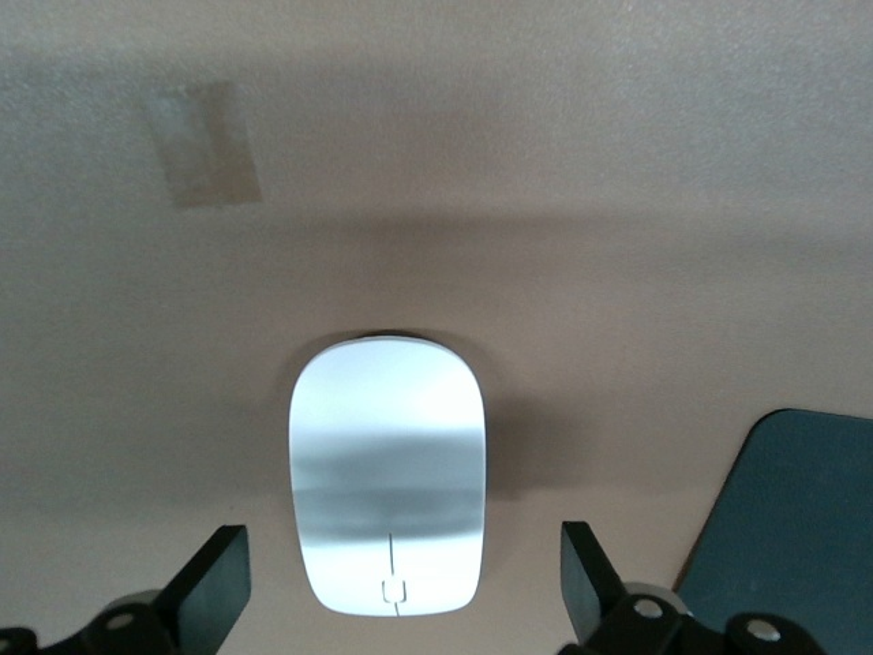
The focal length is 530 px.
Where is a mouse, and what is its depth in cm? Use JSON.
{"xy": [386, 416], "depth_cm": 15.8}
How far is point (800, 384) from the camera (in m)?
0.171
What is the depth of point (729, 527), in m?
0.195
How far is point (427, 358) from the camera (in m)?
0.156
